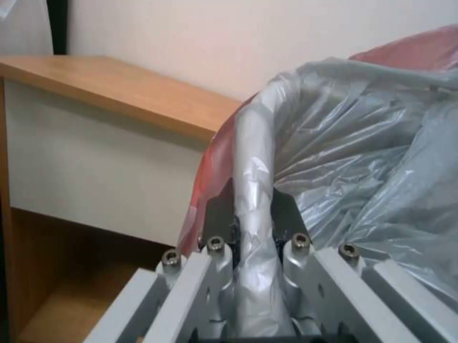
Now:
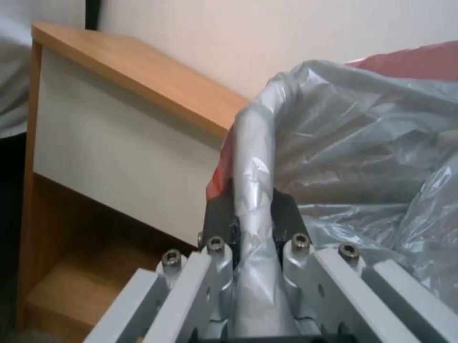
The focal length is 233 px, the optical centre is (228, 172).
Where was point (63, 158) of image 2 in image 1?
[41, 188]
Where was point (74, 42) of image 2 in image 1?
[37, 68]
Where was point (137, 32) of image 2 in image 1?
[108, 48]
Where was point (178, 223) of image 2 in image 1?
[165, 230]
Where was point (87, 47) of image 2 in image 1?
[51, 72]
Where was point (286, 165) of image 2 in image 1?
hidden
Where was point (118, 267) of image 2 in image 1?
[113, 287]
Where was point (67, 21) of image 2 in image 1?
[32, 50]
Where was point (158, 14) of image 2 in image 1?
[127, 27]
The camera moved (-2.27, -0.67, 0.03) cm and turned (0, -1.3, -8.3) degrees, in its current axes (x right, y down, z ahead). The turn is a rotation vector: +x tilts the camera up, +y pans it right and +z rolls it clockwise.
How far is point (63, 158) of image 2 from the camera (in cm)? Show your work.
In image 1: (41, 188)
Lens distortion: small
Without the rotation = (41, 188) rotated by (0, 1.3, 8.3) degrees = (49, 161)
Parallax in x = 49 − 63 = -14 px
Pixels from centre = 49 − 228 = -179 px
Depth = (focal length × move right − pixels from centre × move ahead) ÷ parallax = (233 × (-2.27) − (-179) × 0.03) ÷ (-14) = (-528.91 − (-5.37)) ÷ (-14) = -523.54 ÷ (-14) = 37.4 cm
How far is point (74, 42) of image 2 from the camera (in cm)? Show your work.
In image 1: (37, 68)
Lens distortion: small, but non-square pixels can throw off triangulation
Depth by eye ≈ 33.5 cm
